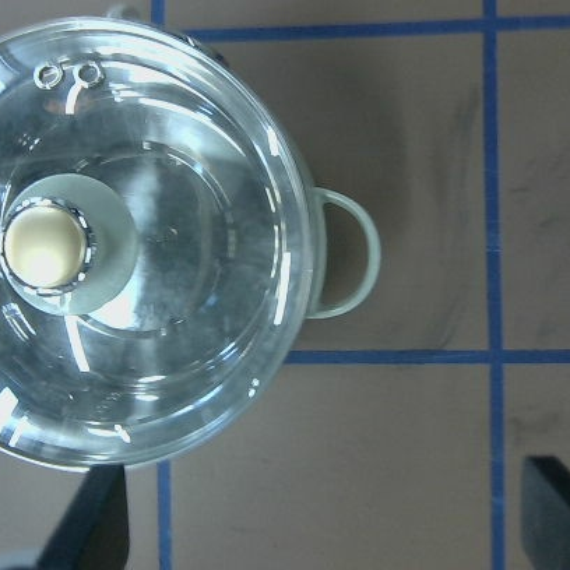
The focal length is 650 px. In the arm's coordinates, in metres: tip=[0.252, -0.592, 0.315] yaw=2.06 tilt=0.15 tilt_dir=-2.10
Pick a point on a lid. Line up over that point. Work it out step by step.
Lid: at (95, 256)
Going straight down, the gripper lands at: (325, 329)
Offset right in the image ≈ -0.106 m
Offset up in the image ≈ 0.055 m
Image right, in the arm's axes = (cos(yaw), sin(yaw)) = (cos(2.06), sin(2.06)) = (-0.470, 0.883)
Image up, in the arm's axes = (-sin(yaw), cos(yaw)) = (-0.883, -0.470)
Move = offset right * image right + offset up * image up = -0.106 * (-0.470, 0.883) + 0.055 * (-0.883, -0.470) = (0.001, -0.119) m
New position = tip + move = (0.252, -0.592) + (0.001, -0.119) = (0.253, -0.711) m
Distance to move = sqrt(0.001^2 + (-0.119)^2) = 0.119 m
Lined up before the move (within 0.02 m)? 0.119 >= 0.02, so no
